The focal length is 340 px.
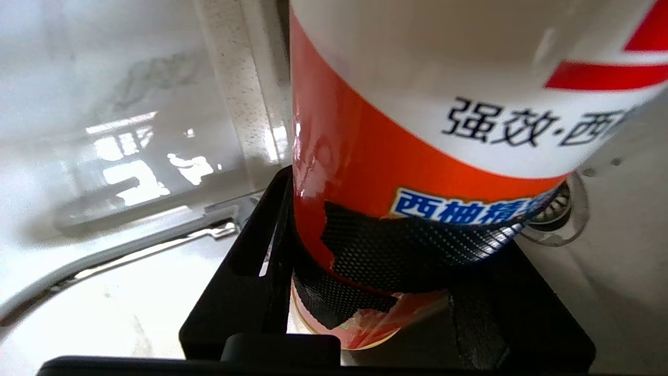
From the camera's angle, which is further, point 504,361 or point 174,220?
point 174,220

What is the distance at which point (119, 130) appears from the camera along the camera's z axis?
15.26 inches

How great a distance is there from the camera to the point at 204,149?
43.2 cm

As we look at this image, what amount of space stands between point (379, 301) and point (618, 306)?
0.35 metres

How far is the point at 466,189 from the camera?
61mm

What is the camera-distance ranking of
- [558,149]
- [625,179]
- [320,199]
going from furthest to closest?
[625,179]
[320,199]
[558,149]

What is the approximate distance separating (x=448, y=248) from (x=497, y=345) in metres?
0.03

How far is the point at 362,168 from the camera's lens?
63 millimetres

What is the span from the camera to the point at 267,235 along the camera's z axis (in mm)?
97

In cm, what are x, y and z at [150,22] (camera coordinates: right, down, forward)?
(-20.2, -18.3, 36.5)

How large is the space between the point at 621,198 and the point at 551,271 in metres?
0.12

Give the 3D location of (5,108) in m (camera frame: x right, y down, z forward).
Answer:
(-0.336, -0.084, 0.340)

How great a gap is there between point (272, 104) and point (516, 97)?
0.42 metres

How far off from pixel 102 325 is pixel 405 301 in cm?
52.0

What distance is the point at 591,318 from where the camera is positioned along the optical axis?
35.0 centimetres

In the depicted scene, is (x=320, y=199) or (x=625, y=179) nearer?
(x=320, y=199)

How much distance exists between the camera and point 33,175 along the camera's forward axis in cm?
36.8

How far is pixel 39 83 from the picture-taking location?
13.58 inches

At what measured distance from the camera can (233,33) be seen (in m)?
0.40

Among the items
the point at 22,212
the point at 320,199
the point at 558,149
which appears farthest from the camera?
the point at 22,212

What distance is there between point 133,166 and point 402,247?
1.390 ft

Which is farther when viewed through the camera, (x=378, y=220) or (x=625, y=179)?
(x=625, y=179)

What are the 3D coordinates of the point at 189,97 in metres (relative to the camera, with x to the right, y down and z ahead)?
(-0.175, -0.113, 0.404)
